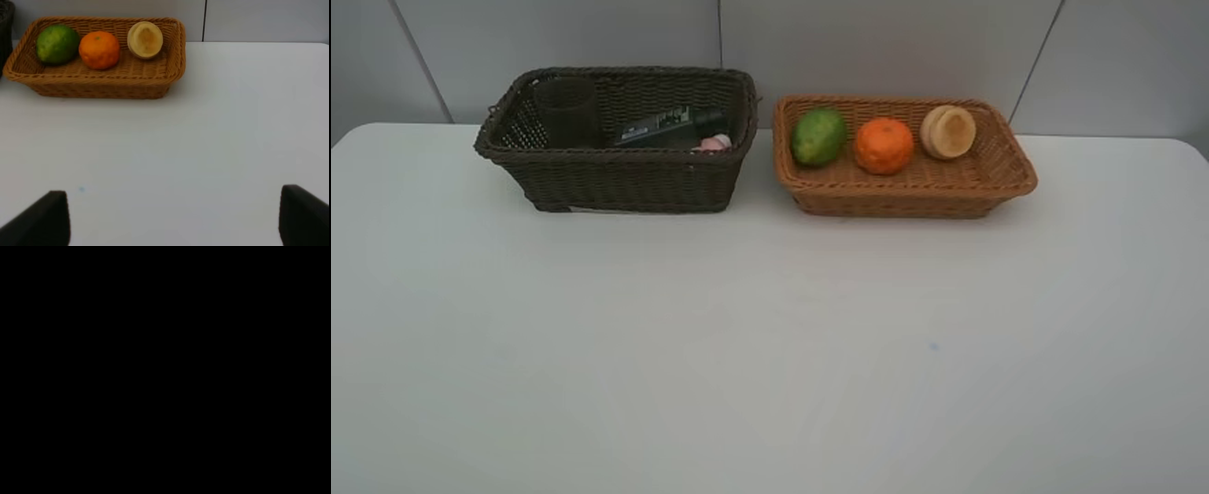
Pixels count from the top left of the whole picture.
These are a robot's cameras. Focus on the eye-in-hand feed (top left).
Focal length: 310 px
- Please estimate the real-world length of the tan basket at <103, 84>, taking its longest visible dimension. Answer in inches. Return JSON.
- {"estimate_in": 12.4}
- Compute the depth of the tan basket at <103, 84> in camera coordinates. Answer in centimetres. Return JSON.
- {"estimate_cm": 54.1}
